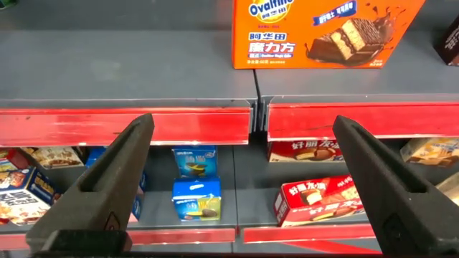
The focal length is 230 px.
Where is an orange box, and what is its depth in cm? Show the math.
Position in the image: (326, 32)
Opposite edges: (232, 34), (404, 34)
Apparent size = 404 − 232 = 172 px
Actual size ≈ 17.6 cm
Depth = focal length × actual size / apparent size = 230 × 17.6 / 172 = 23.5 cm
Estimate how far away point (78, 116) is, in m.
0.225
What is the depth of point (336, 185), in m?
0.498
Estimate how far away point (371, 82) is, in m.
0.251
